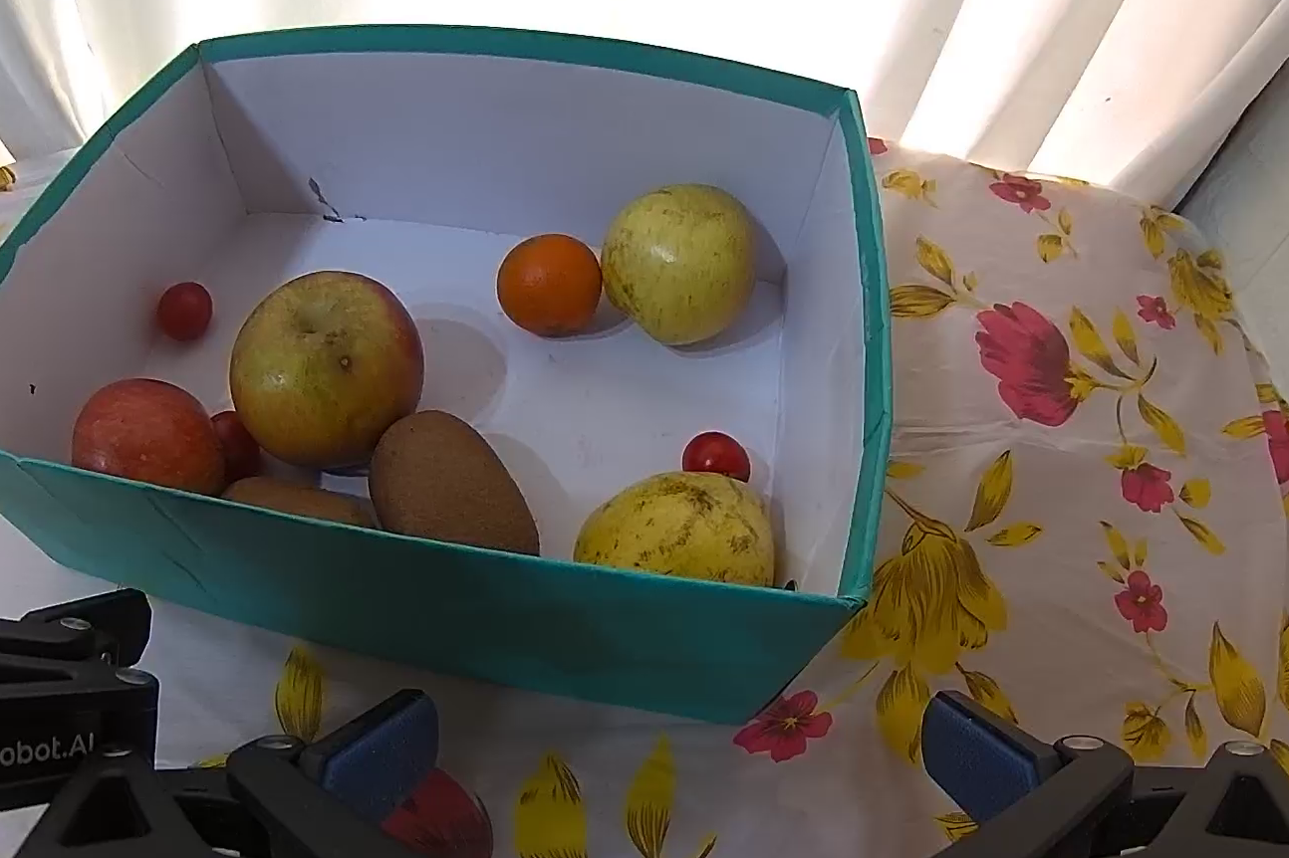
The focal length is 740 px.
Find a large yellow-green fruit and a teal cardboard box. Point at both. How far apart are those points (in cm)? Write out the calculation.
Large yellow-green fruit: at (679, 526), depth ≈ 20.1 cm
Teal cardboard box: at (392, 152), depth ≈ 28.2 cm
Offset across the image ≈ 20.6 cm
Depth offset = 28.2 - 20.1 = 8.1 cm
Total distance = √(offset across the image² + depth offset²) = √(20.6² + 8.1²) = 22.1 cm
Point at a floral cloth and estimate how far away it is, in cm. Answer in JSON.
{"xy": [1112, 547], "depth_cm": 29.0}
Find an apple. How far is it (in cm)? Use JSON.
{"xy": [326, 363], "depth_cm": 21.5}
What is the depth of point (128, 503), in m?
0.141
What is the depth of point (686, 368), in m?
0.299
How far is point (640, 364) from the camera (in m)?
0.297
